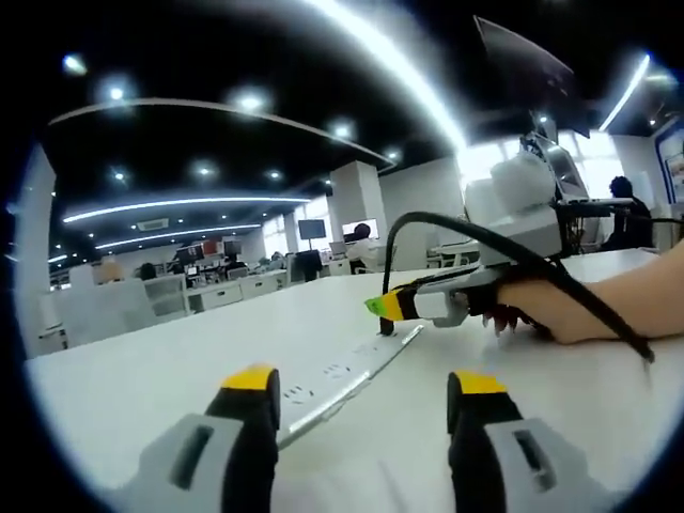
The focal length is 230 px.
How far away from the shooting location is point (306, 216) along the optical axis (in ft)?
20.641

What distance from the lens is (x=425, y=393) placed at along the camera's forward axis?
0.128 meters

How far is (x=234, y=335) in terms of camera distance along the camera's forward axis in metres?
0.305

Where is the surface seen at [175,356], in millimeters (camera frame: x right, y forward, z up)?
(-256, 216, -129)

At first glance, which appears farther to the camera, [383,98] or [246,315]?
[383,98]

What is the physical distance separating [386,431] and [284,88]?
2.974 meters

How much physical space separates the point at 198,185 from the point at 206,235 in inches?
99.25

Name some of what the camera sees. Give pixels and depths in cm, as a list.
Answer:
- white power strip (340,381): 15.9 cm

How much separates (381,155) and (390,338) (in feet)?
14.479

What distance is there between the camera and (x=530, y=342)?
0.146 m

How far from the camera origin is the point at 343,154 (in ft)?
13.251

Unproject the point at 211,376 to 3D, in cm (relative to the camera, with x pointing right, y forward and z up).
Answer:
(-15.1, 17.2, -11.5)

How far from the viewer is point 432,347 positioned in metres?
0.192

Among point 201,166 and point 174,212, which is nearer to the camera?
point 201,166

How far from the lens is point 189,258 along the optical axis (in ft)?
11.614

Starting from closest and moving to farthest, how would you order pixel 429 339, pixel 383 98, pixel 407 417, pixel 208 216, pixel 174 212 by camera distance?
pixel 407 417 < pixel 429 339 < pixel 383 98 < pixel 174 212 < pixel 208 216

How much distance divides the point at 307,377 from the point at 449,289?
0.450ft

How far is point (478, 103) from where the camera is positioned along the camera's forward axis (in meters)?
2.395
